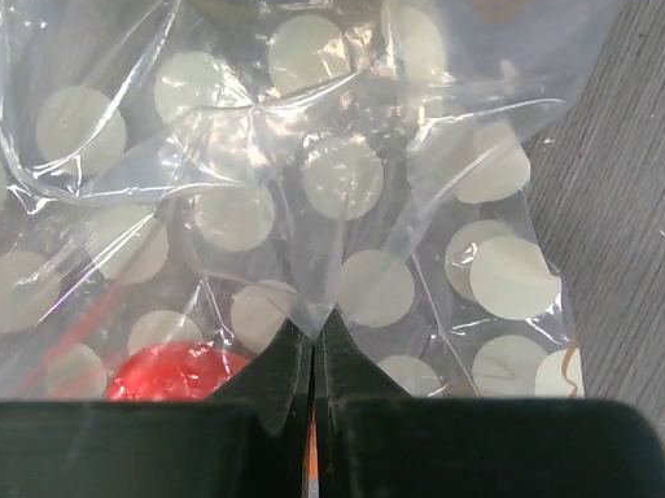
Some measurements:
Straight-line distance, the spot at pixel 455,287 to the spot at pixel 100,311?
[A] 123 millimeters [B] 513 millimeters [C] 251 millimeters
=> A
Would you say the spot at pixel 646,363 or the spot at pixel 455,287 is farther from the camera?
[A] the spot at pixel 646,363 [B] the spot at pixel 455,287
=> A
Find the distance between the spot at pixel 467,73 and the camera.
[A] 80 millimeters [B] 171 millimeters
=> B
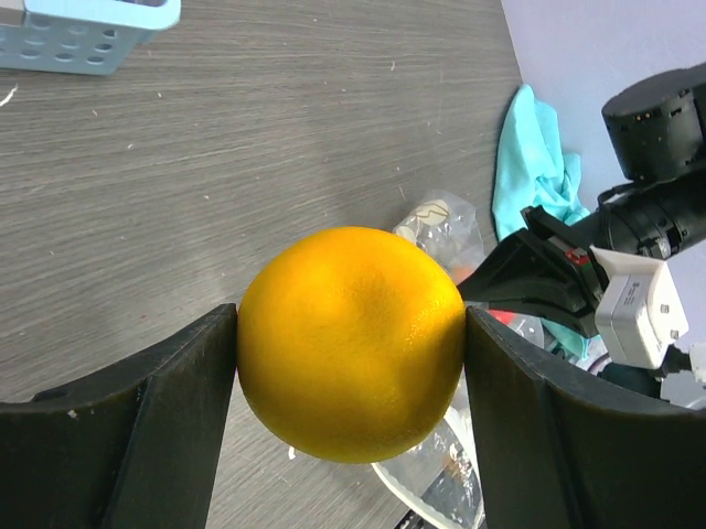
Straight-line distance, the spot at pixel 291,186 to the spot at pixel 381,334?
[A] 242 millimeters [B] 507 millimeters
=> A
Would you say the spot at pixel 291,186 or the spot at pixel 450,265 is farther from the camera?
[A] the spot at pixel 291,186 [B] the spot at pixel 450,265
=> B
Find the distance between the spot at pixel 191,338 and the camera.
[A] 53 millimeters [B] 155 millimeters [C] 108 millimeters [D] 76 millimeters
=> C
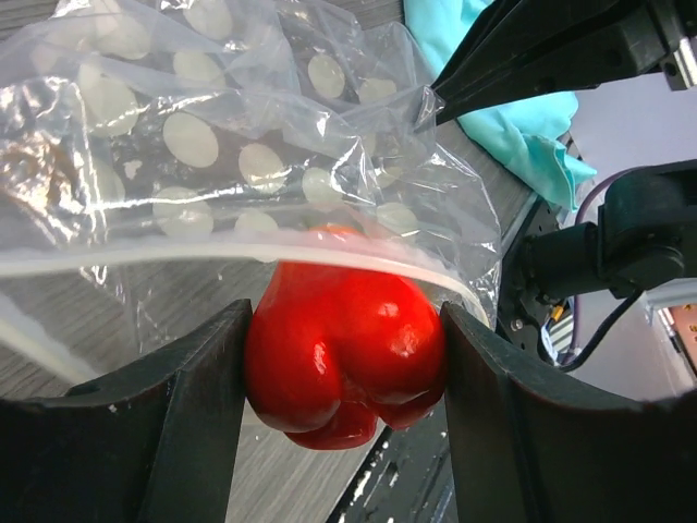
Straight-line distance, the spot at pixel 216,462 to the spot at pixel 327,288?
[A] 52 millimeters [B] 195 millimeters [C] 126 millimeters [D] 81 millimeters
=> A
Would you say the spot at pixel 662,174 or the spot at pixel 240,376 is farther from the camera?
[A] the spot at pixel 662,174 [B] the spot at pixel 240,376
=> A
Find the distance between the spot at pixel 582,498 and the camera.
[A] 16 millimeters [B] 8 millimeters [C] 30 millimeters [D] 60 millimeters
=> D
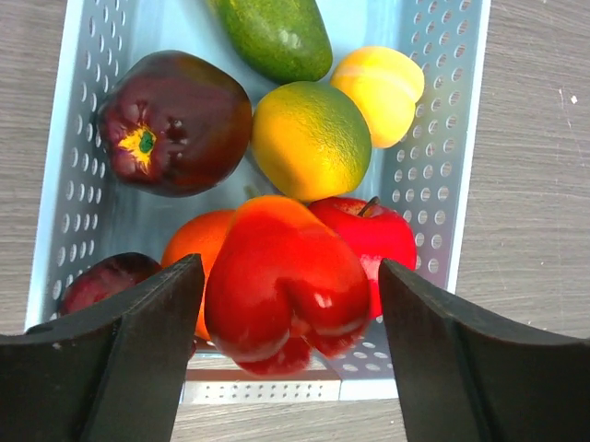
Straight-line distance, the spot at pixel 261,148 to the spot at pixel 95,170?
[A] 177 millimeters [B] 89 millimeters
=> B
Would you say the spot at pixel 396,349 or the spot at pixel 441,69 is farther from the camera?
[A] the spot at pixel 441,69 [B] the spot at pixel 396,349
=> A
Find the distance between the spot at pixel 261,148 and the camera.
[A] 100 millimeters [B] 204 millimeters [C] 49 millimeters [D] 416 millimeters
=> B
